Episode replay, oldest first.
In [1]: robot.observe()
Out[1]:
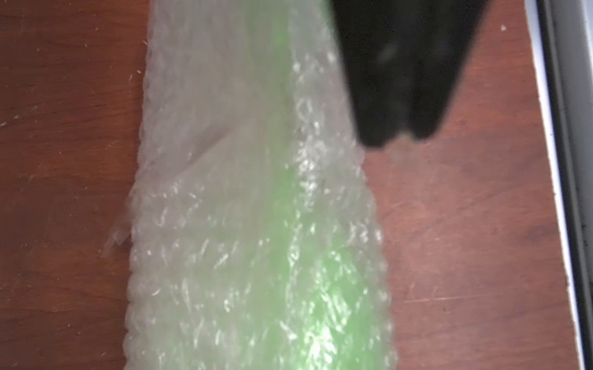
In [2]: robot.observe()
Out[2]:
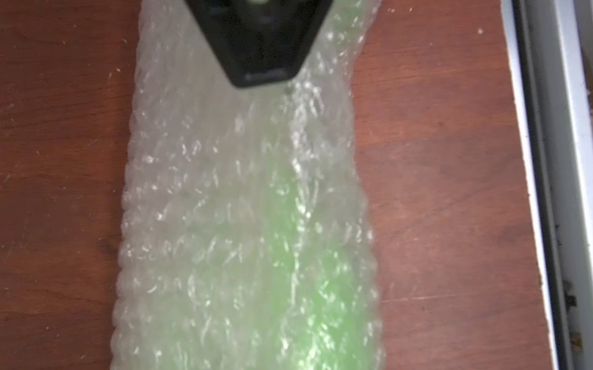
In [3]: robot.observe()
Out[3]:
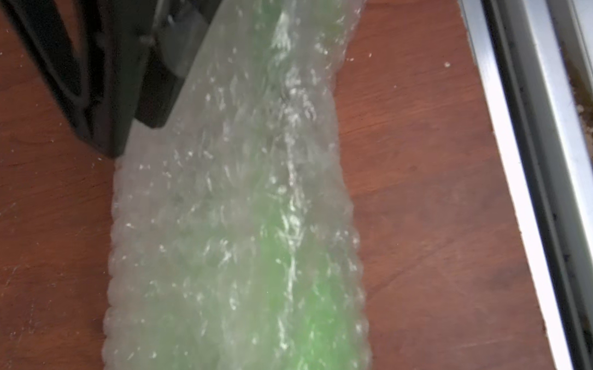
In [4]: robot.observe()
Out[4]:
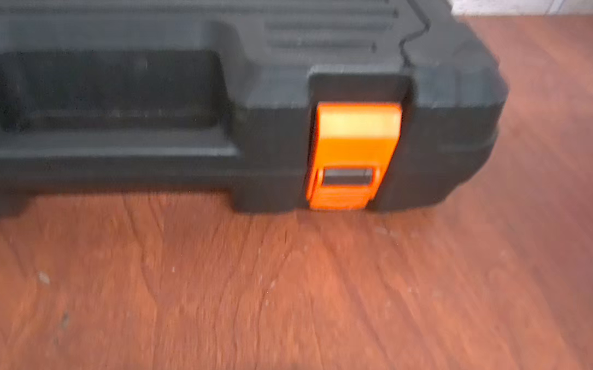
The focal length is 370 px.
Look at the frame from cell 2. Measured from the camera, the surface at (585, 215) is seven inches away.
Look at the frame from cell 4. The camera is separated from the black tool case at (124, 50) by seven inches.
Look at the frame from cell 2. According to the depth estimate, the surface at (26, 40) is seven inches from the camera.
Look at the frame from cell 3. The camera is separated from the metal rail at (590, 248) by seven inches.
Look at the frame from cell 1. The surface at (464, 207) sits seven inches from the camera.
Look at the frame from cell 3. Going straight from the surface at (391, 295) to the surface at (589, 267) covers three inches.
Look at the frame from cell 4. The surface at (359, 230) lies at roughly eight inches from the camera.
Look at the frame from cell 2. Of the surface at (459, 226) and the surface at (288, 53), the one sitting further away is the surface at (459, 226).
